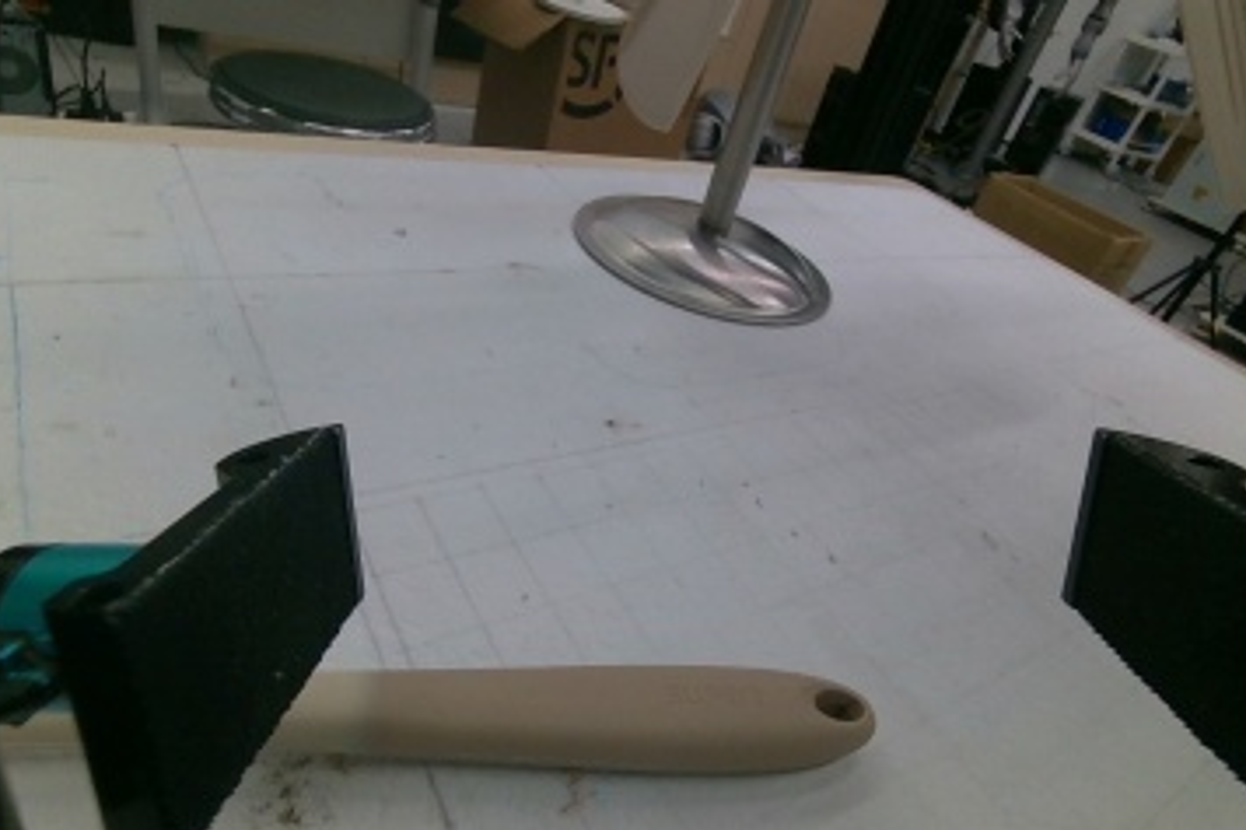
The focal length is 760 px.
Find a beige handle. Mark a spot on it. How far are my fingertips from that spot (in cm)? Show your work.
Where the fingertips would meet: at (702, 470), depth ~ 11.4 cm
Beige handle: at (666, 719), depth ~ 16.7 cm
Forward = object depth - fingertip depth = 16.7 - 11.4 = 5.3 cm
Right of the fingertips ~ -0.3 cm
Down from the fingertips ~ 5.9 cm
Distance = sqrt(forward**2 + right**2 + down**2) = sqrt(5.3**2 + (-0.3)**2 + 5.9**2) = 7.9 cm
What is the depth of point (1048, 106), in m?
3.291
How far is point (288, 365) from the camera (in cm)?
25.5
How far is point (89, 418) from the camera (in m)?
0.213
